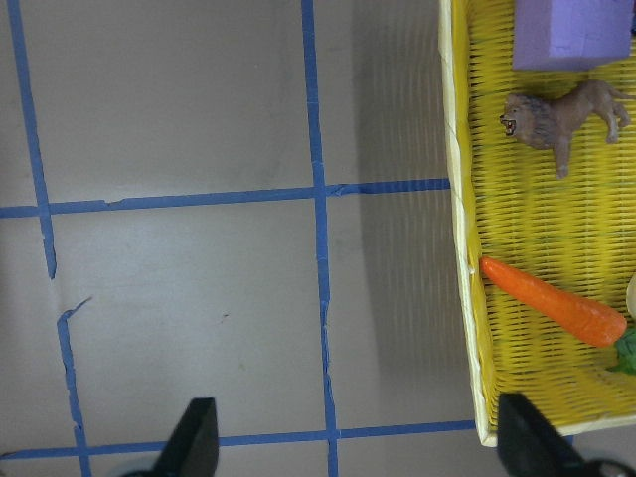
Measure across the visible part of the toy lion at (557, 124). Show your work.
Real span ≈ 7.0 cm
Opposite edges: (537, 149), (594, 80)
Span in pixels = √((594 - 537)² + (149 - 80)²) = 89 px
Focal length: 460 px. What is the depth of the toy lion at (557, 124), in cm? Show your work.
Depth = focal length × real span / span in pixels = 460 × 7.0 / 89 = 36.2 cm
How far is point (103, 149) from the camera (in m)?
0.395
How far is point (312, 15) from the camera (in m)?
0.378
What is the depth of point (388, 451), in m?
0.453
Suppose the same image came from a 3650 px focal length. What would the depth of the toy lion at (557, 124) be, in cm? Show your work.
Depth = focal length × real span / span in pixels = 3650 × 7.0 / 89 = 287.1 cm
